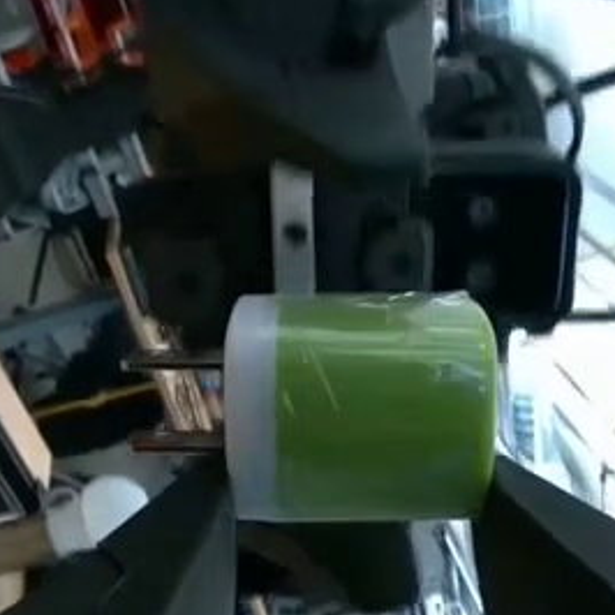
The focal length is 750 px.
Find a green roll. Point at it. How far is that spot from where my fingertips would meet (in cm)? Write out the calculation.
Where the fingertips would meet: pixel (351, 484), depth: about 10.9 cm
Green roll: pixel (359, 373), depth: about 9.6 cm
Forward = object depth - fingertip depth = 9.6 - 10.9 = -1.3 cm
Right of the fingertips: about 0.0 cm
Down from the fingertips: about -1.6 cm
Straight-line distance = sqrt(forward^2 + right^2 + down^2) = sqrt((-1.3)^2 + 0.0^2 + (-1.6)^2) = 2.1 cm
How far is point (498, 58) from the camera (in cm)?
25.6
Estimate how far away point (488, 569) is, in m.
0.093
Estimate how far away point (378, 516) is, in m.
0.100
